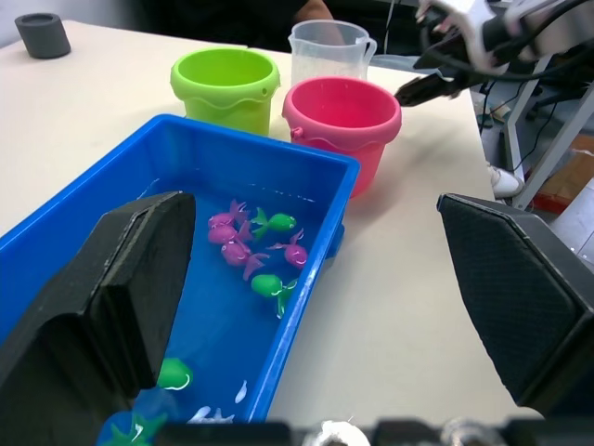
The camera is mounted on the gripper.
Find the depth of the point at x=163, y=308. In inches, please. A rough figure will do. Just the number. 3
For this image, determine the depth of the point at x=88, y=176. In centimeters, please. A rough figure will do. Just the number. 27
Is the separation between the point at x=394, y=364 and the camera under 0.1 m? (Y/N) N
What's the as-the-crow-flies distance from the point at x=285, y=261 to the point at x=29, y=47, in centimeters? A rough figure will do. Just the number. 61
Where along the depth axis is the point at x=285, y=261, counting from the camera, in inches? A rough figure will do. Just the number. 12
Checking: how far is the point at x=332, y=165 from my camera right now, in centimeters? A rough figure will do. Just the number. 31
